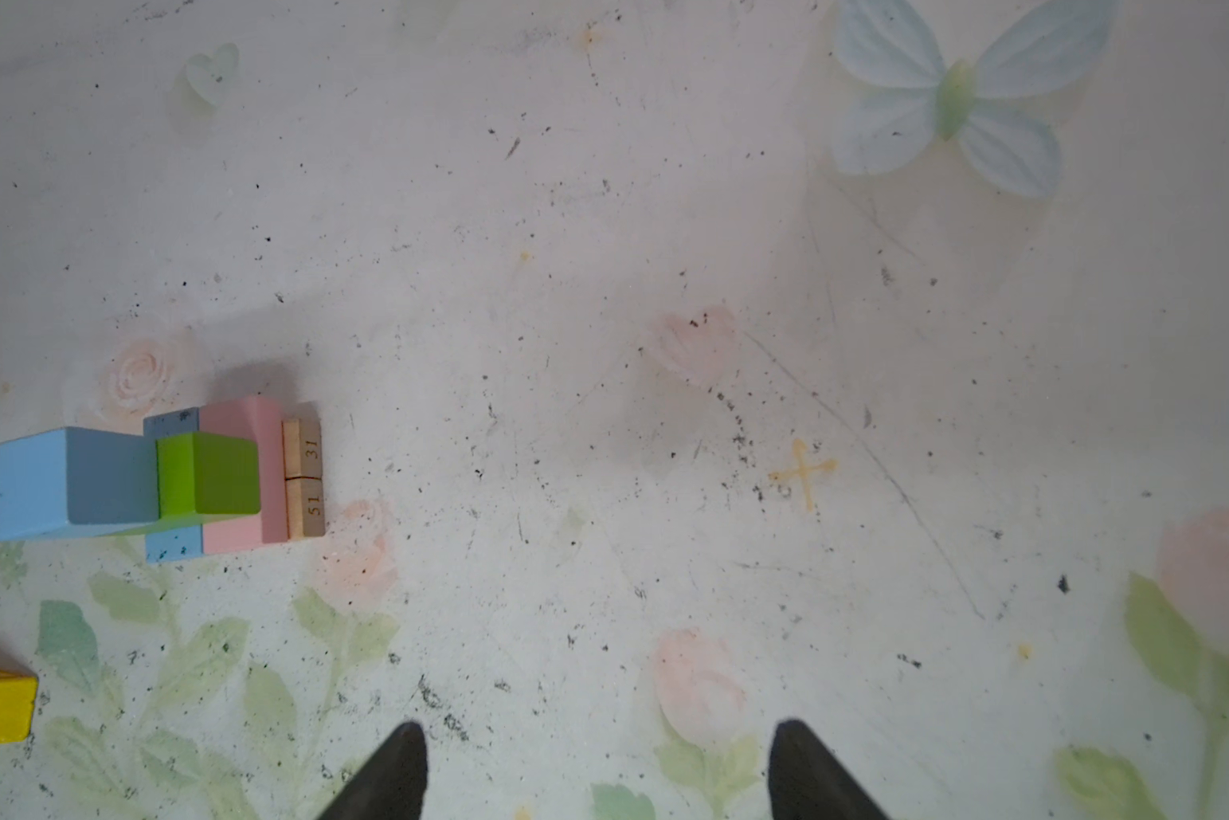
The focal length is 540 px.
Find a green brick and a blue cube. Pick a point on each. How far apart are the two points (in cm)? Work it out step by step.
Green brick: at (208, 466), depth ≈ 20.1 cm
Blue cube: at (75, 480), depth ≈ 17.0 cm
Difference across the image ≈ 2.0 cm
Depth difference = 20.1 − 17.0 = 3.1 cm
Total distance = √(difference across the image² + depth difference²) = √(2.0² + 3.1²) = 3.7 cm
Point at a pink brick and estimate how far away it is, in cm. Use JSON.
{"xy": [250, 416], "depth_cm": 22.7}
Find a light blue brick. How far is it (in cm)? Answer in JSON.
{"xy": [170, 546], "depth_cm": 22.8}
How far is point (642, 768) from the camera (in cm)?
21.3
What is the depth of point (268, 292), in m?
0.268
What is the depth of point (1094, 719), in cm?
18.7
